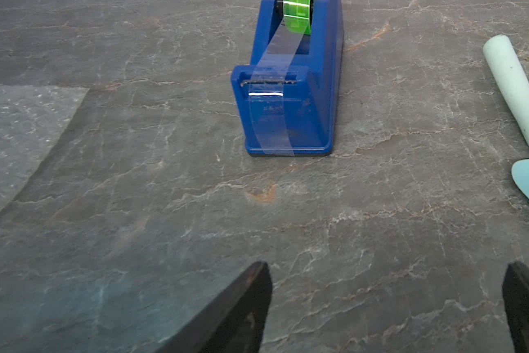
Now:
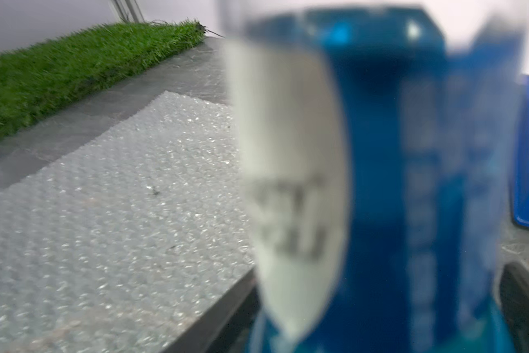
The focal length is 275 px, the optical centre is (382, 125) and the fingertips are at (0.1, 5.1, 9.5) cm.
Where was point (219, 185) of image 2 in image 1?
out of view
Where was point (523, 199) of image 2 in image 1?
[247, 124]
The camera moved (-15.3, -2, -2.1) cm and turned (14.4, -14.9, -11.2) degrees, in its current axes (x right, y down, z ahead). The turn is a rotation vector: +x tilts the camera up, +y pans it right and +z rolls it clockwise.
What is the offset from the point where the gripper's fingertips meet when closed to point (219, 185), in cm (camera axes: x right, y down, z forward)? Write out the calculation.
Same point in image 1: out of view, so can't triangulate
Depth ≈ 26.3 cm
Right of the camera ≈ -15.6 cm
Down from the camera ≈ 5.3 cm
Offset = (right, down, depth) − fingertips = (-15.6, 5.3, 26.3) − (0.1, 5.1, 9.5) = (-15.7, 0.2, 16.8) cm
Would the fingertips close on that exact spot? no
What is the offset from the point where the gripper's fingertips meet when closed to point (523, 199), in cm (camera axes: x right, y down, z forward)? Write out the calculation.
Same point in image 1: (247, 124)
Lens distortion: small
With the camera's turn undone = (247, 124) rotated by (-14.4, 14.9, 11.2) degrees = (321, 173)
Parallax in x = 321 − 523 = -202 px
Pixels from centre = 321 − 382 = -61 px
Depth = (focal length × move right − pixels from centre × move ahead) / parallax = (275 × (-15.3) − (-61) × (-2.1)) / (-202) = (-4207.5 − 128.1) / (-202) = -4335.6 / (-202) = 21.5 cm
Right of the camera ≈ 11.0 cm
Down from the camera ≈ 5.4 cm
Offset = (right, down, depth) − fingertips = (11.0, 5.4, 21.5) − (0.1, 5.1, 9.5) = (10.9, 0.3, 12.0) cm
Would the fingertips close on that exact spot? no
